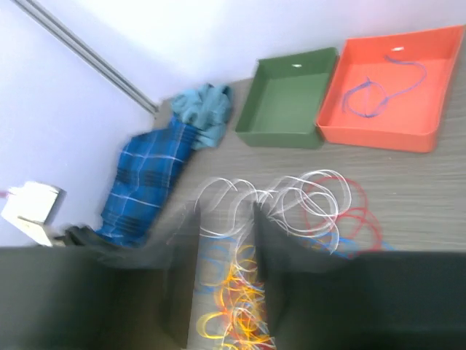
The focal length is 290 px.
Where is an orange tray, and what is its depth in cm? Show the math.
Pixel: (406, 125)
Endpoints: (372, 147), (400, 34)
Span in pixels = √((400 - 372)² + (147 - 34)²) = 116 px
Real span ≈ 20.5 cm
Distance from the camera = focal length · real span / span in pixels = 290 · 20.5 / 116 = 51.2 cm
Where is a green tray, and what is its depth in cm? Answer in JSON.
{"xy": [288, 87], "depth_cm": 66.5}
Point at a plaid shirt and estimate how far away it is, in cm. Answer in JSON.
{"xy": [154, 157], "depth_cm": 71.4}
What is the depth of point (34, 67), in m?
0.698
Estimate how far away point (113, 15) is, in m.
0.668
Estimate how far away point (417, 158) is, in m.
0.451
